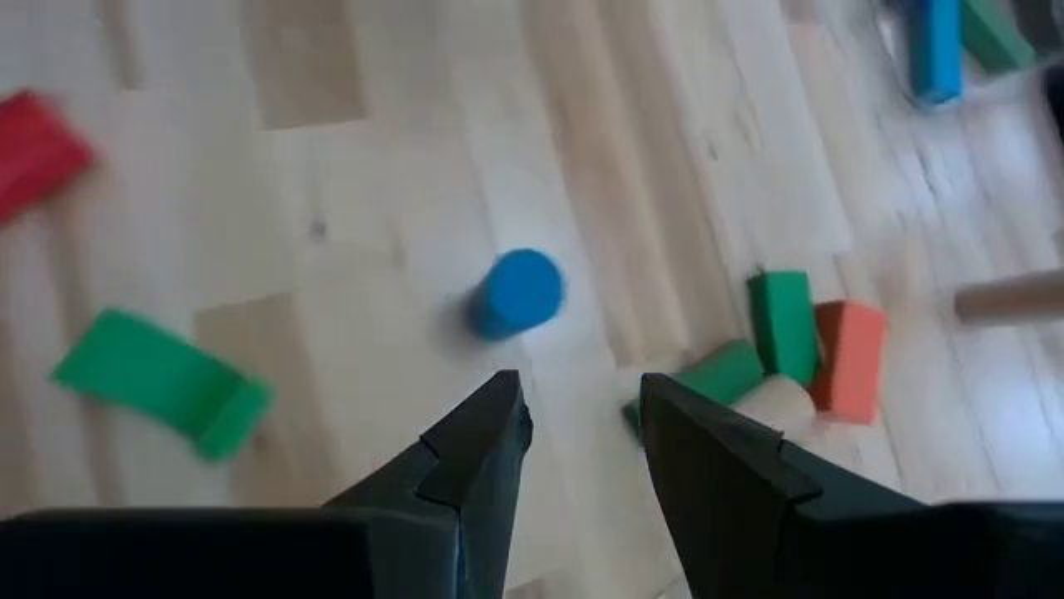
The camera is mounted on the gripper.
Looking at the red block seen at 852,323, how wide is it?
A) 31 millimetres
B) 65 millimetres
A
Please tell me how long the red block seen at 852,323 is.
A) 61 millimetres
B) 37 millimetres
A
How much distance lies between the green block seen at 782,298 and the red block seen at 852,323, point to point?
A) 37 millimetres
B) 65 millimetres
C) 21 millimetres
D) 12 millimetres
A
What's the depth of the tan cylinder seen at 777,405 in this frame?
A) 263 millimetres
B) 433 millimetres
A
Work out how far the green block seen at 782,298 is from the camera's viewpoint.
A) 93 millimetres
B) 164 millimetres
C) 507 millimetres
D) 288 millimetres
D
